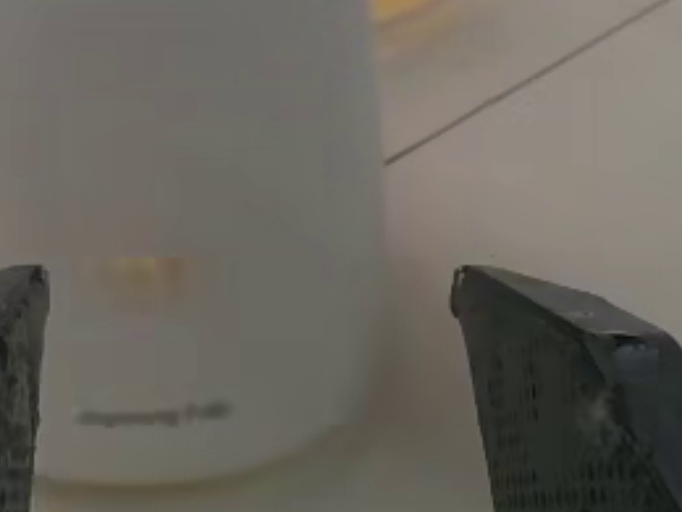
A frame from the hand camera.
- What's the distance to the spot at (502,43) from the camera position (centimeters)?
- around 43.1 centimeters
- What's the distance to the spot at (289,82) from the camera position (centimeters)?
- around 21.2 centimeters
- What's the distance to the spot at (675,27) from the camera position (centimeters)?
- around 44.4 centimeters
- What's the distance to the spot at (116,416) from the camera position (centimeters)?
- around 24.5 centimeters
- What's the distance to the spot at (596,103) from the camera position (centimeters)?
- around 40.5 centimeters
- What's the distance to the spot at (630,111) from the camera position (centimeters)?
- around 40.3 centimeters
